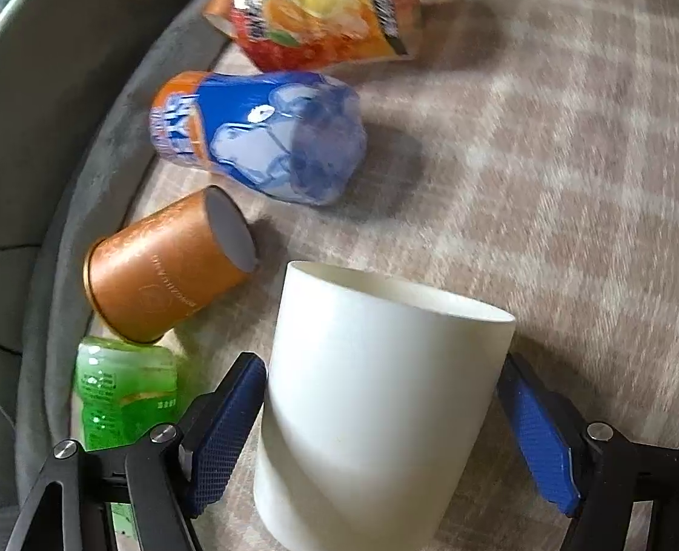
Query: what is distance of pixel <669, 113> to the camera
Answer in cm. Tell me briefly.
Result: Depth: 12.3 centimeters.
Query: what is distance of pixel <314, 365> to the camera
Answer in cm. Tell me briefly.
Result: Depth: 8.8 centimeters.
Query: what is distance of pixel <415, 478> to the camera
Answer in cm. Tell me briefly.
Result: Depth: 8.5 centimeters.
